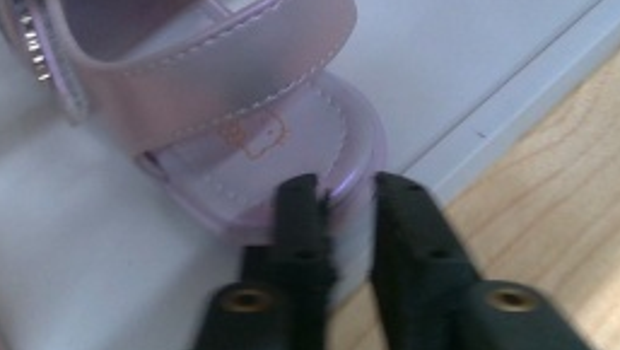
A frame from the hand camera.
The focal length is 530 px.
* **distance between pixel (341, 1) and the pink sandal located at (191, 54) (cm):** 3
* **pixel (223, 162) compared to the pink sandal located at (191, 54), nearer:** pink sandal located at (191, 54)
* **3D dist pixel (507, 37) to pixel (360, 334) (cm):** 10
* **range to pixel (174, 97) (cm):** 9
